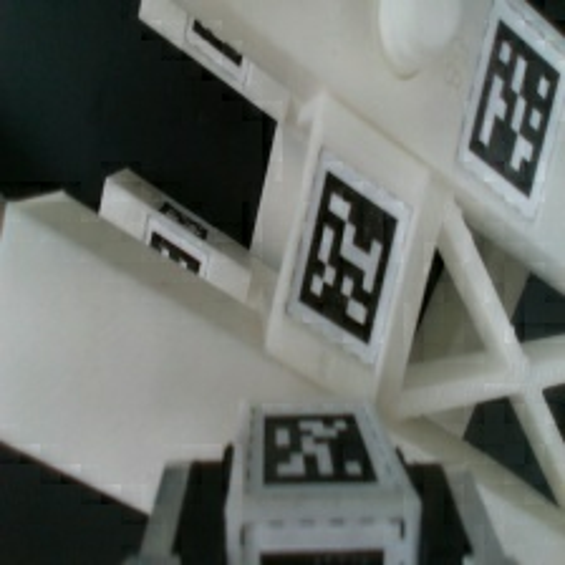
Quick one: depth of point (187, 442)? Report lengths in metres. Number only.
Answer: 0.096
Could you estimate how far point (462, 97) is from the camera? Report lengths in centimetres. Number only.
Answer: 10.0
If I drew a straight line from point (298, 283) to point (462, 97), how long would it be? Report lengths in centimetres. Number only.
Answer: 4.8
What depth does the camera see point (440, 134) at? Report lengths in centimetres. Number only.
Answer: 10.0
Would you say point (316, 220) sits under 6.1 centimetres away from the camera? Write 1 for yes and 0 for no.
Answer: 0
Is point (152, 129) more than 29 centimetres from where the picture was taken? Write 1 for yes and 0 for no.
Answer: 0
